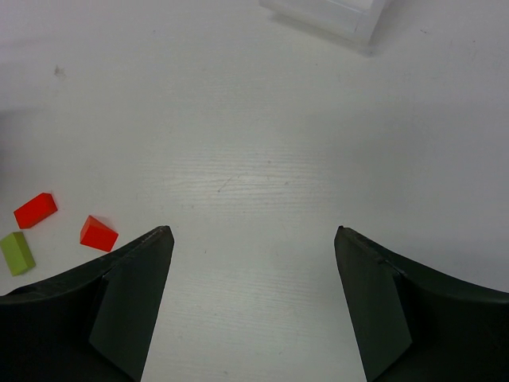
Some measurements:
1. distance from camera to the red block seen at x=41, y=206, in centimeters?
38.1 centimeters
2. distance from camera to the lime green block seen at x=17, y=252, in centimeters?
38.5 centimeters
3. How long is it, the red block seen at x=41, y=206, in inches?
2.0 inches
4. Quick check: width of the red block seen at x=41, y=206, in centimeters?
2.8 centimeters
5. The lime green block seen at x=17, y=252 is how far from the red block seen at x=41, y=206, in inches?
2.6 inches
